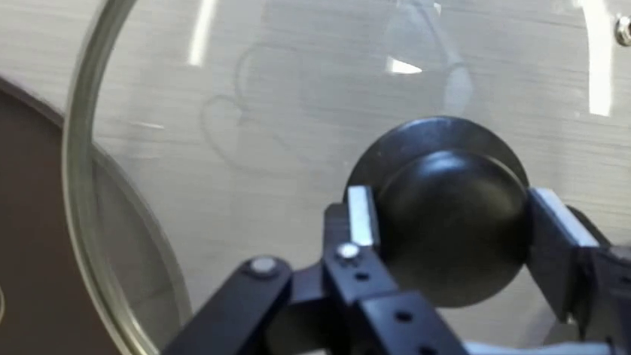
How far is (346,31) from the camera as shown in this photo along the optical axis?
1.038ft

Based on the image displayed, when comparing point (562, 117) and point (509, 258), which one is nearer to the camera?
point (509, 258)

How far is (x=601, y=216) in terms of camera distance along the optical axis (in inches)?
13.28

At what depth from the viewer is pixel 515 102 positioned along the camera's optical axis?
32.1cm

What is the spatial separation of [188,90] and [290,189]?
0.084 m

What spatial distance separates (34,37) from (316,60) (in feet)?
0.530

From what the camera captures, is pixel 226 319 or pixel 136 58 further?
pixel 136 58

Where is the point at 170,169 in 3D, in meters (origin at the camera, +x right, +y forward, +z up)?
(-0.087, 0.341, 0.005)

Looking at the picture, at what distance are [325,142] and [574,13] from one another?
6.39 inches

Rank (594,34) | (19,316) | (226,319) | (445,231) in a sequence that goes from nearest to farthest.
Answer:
(226,319), (445,231), (594,34), (19,316)

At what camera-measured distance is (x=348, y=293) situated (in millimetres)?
109

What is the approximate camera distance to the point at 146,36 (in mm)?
321

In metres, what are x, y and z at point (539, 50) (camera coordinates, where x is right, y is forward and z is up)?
(0.131, 0.314, 0.074)

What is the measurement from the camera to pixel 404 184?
0.153 meters

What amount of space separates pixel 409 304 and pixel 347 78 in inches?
9.37

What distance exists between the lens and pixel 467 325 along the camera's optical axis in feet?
1.181

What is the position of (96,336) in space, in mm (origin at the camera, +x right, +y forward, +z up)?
(-138, 361, -101)

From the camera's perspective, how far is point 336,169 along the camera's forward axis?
337mm

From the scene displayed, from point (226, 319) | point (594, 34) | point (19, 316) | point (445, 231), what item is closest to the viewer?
point (226, 319)

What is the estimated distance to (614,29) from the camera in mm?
309

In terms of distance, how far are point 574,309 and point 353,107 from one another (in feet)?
0.691

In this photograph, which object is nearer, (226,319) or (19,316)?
(226,319)

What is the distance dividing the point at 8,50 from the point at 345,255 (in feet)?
0.945
